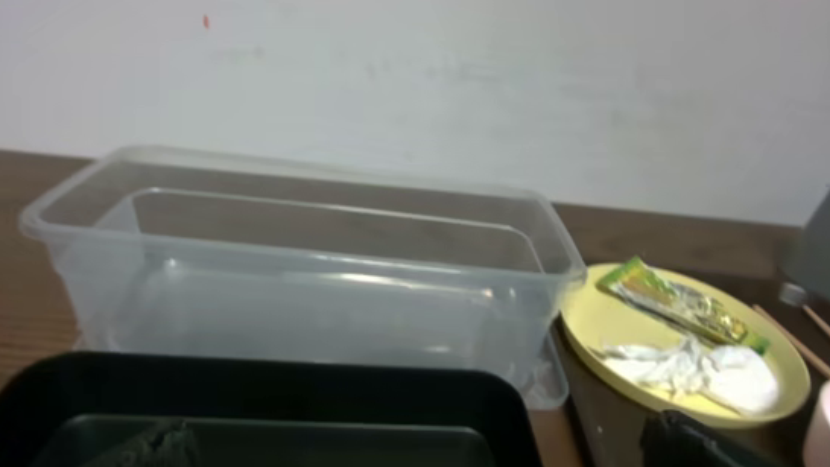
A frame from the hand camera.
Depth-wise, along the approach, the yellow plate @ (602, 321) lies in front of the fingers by 28.6 cm.
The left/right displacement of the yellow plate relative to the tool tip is 15.9 cm to the right.
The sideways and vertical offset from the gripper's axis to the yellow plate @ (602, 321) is 15.9 cm to the right and 15.4 cm down.
